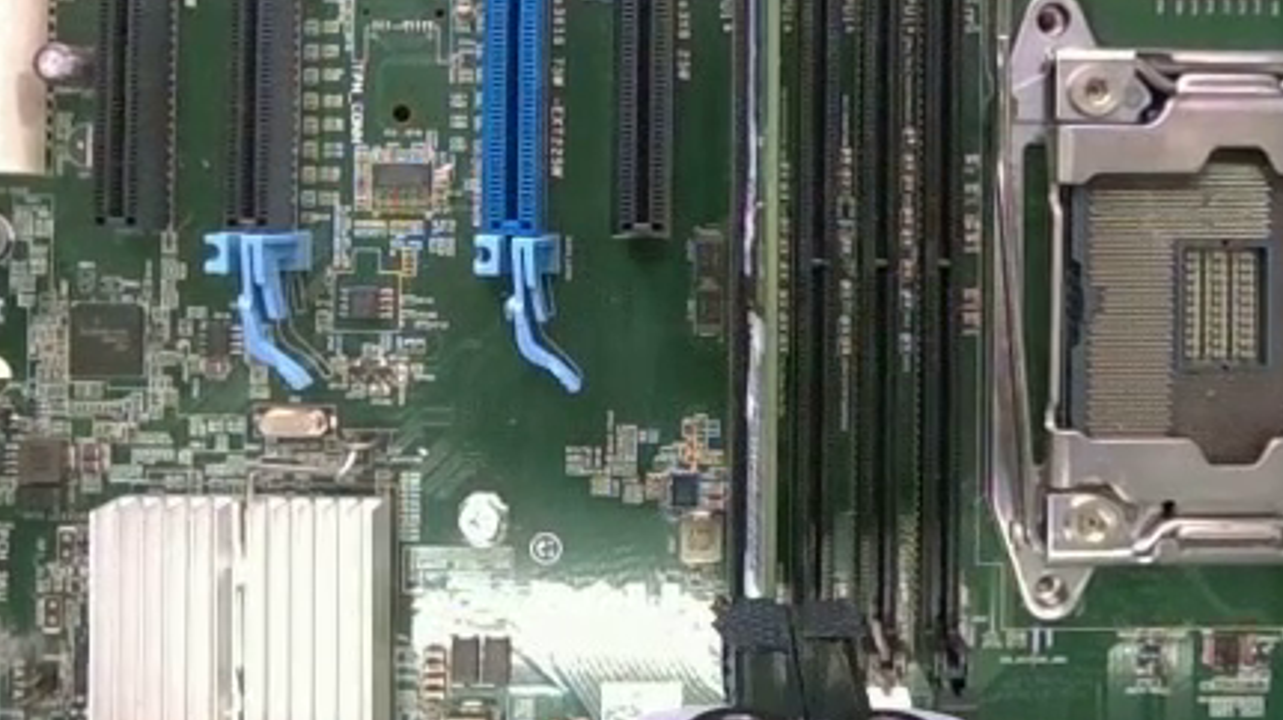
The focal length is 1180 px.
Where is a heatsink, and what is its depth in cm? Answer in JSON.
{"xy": [239, 611], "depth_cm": 18.2}
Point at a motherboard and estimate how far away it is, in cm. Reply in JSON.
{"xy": [590, 66], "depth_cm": 19.5}
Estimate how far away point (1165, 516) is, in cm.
19.3
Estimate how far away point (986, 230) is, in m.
0.20
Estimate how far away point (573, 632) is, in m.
0.19
